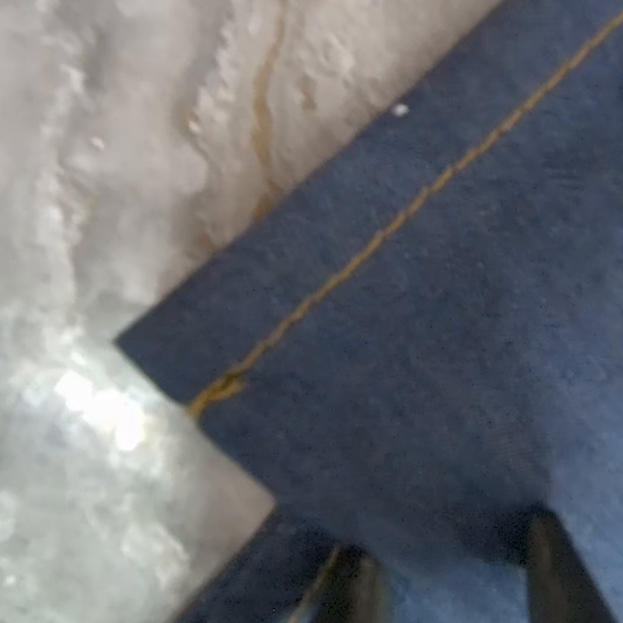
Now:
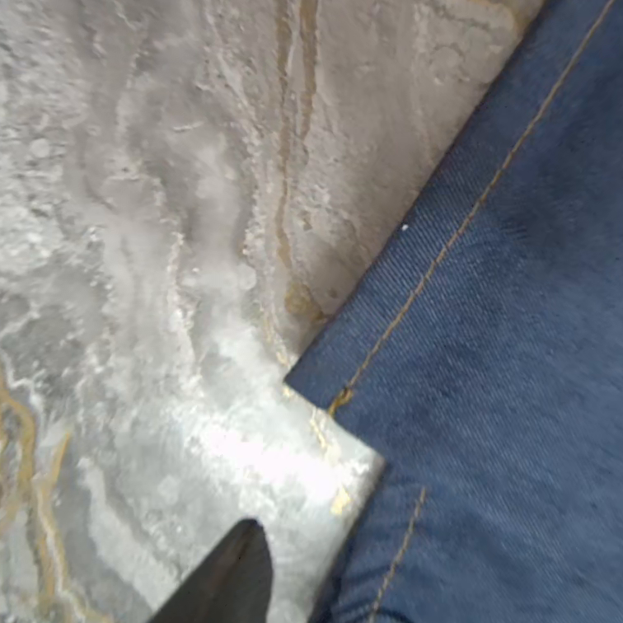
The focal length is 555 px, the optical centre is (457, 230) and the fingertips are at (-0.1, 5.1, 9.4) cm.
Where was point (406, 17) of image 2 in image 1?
out of view
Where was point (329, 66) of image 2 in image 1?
out of view
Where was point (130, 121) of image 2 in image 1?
out of view
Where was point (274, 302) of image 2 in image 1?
[233, 221]
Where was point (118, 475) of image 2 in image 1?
out of view
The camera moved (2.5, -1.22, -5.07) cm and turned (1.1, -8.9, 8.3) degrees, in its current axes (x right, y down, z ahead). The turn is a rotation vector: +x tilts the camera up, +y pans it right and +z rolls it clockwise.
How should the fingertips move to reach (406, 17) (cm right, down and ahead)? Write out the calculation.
Match in image 1: out of view, so can't triangulate
Estimated depth ≈ 12.7 cm
Right of the camera ≈ -1.2 cm
Down from the camera ≈ -4.6 cm
From the fingertips = (right, down, depth) - fingertips = (-1.2, -4.6, 12.7) - (-0.1, 5.1, 9.4) = (-1.1, -9.7, 3.3) cm
Between the fingers? no
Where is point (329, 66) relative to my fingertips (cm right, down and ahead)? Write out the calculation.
Match in image 1: out of view, so can't triangulate
Estimated depth ≈ 12.7 cm
Right of the camera ≈ -2.9 cm
Down from the camera ≈ -3.5 cm
From the fingertips = (right, down, depth) - fingertips = (-2.9, -3.5, 12.7) - (-0.1, 5.1, 9.4) = (-2.8, -8.6, 3.3) cm
Between the fingers? no
